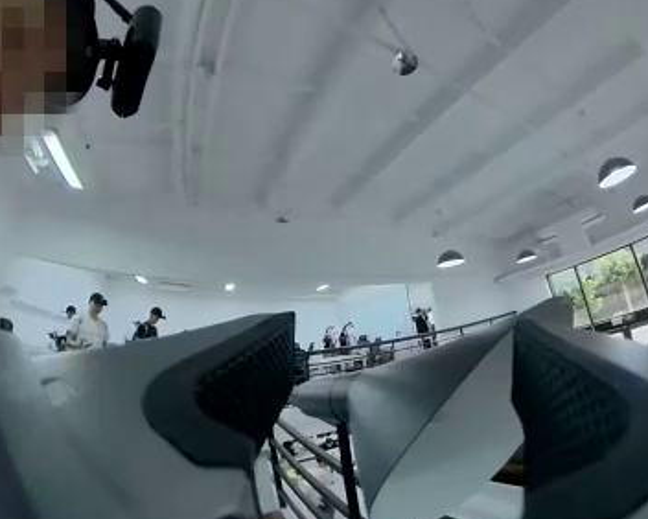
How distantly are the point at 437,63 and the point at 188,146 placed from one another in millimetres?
3299

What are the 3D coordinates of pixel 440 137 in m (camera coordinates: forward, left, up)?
(3.666, -1.732, 1.827)

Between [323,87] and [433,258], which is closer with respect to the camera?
[323,87]

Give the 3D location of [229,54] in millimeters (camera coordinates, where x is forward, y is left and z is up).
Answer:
(2386, 1090, 1987)

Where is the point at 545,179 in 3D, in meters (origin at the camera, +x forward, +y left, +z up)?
(4.244, -4.374, 1.414)

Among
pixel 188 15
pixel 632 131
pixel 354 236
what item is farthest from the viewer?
pixel 354 236

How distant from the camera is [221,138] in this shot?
145.31 inches

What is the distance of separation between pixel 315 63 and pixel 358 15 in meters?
0.716

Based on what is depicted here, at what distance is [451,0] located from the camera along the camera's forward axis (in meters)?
1.722

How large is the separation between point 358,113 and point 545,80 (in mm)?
2663

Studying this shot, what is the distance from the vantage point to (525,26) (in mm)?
1754

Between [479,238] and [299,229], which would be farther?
[479,238]

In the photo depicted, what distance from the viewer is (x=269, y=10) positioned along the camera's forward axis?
6.335 ft

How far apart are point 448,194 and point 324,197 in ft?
8.293

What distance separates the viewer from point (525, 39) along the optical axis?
187.2 cm

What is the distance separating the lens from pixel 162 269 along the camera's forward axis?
5423 millimetres

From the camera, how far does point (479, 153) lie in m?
3.991

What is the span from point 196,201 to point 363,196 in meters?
3.139

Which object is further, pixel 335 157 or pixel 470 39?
pixel 335 157

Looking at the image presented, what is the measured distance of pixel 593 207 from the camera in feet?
14.951

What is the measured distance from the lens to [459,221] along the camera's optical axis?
247.12 inches

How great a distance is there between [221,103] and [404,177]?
3.251 meters

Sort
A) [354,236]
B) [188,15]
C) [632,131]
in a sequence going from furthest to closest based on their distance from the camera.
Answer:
[354,236]
[632,131]
[188,15]
